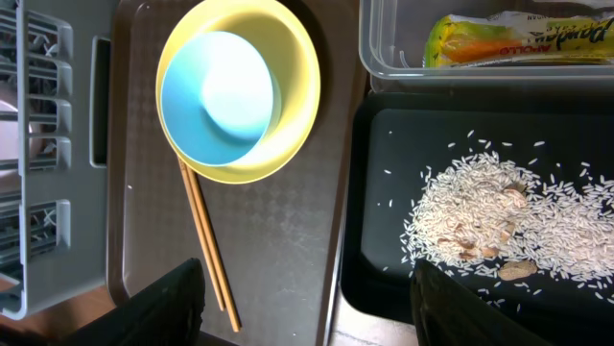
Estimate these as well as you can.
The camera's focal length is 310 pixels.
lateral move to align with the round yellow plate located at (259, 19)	left by 5cm
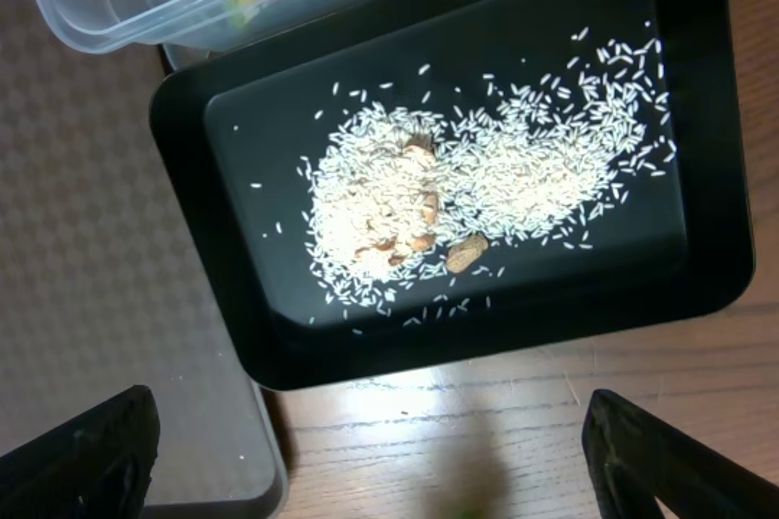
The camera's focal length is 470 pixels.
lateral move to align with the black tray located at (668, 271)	right by 17cm
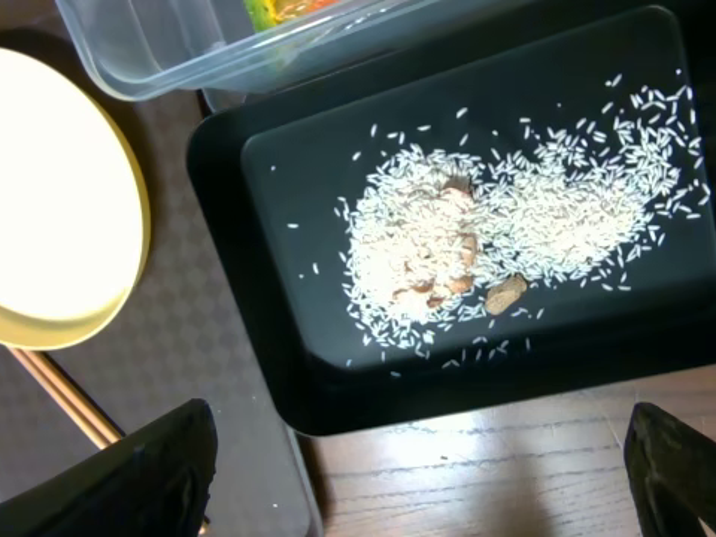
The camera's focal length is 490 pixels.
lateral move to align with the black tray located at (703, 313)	right by 16cm
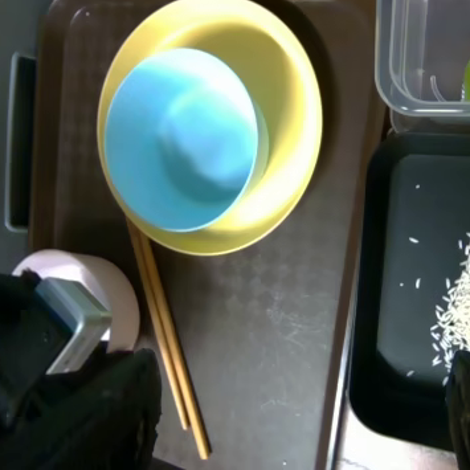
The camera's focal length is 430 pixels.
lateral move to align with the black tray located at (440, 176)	right by 9cm
